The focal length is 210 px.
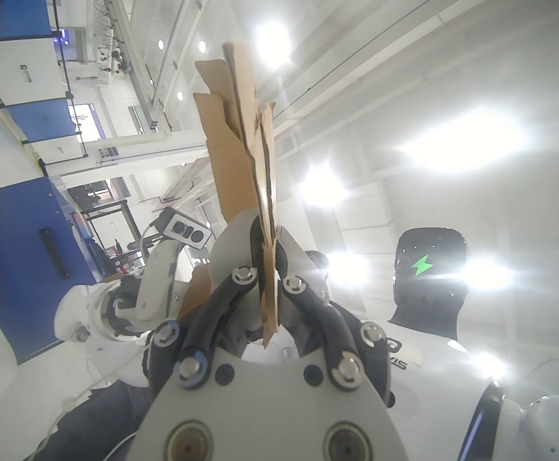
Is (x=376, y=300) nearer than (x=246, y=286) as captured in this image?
No

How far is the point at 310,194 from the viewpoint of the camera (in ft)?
19.93

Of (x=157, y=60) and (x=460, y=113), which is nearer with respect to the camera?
(x=460, y=113)

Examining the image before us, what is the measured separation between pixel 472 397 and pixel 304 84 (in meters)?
5.79

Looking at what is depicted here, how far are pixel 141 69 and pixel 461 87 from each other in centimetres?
701.3

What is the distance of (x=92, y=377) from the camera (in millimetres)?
2371

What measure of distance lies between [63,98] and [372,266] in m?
7.36

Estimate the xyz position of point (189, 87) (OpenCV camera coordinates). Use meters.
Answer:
(-2.166, -3.761, 5.345)

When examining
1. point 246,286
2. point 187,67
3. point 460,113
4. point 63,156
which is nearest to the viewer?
point 246,286

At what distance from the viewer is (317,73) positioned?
4457mm

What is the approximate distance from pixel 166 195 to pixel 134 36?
4.50m

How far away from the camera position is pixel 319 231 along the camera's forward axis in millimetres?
6099

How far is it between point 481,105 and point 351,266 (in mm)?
4207

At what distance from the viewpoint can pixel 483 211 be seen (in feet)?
11.73

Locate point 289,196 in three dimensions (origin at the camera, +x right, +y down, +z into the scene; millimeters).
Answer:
(570, -1049, 6524)

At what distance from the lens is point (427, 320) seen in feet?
1.46

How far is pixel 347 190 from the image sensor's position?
5.38m

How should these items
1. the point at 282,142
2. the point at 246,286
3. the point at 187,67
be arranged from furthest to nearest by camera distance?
the point at 282,142
the point at 187,67
the point at 246,286

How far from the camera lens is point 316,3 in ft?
10.61

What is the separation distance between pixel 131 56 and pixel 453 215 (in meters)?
8.19

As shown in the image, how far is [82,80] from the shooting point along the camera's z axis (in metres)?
5.11

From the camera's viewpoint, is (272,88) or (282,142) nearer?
(272,88)

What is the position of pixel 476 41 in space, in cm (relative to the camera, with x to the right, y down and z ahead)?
(330.7, -304.2, 288.4)
